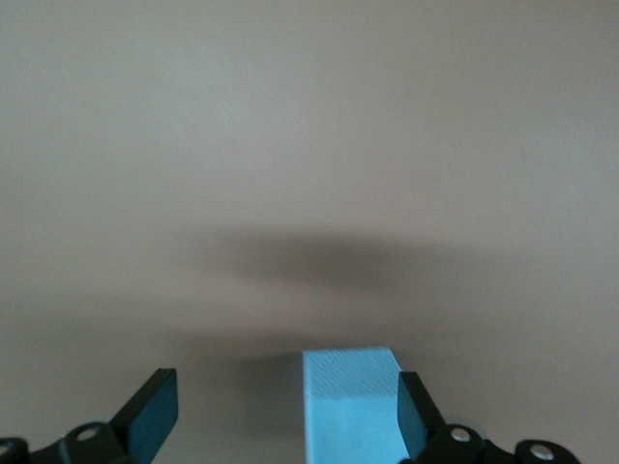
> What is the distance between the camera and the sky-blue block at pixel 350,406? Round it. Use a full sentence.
The sky-blue block at pixel 350,406 is at a depth of 19 centimetres.
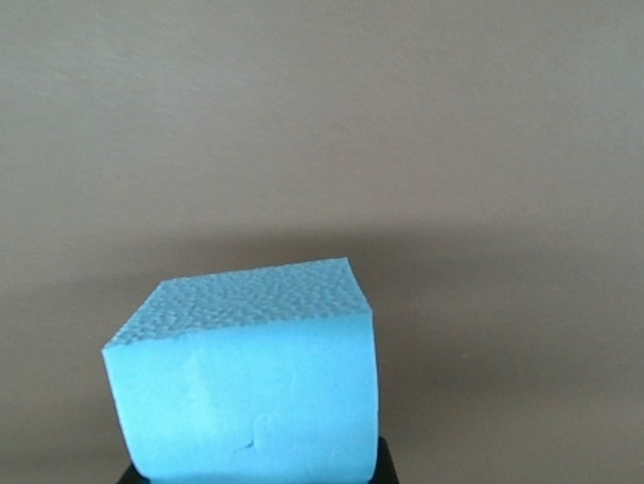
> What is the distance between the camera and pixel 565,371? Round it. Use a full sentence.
Pixel 565,371 is at a depth of 29 centimetres.
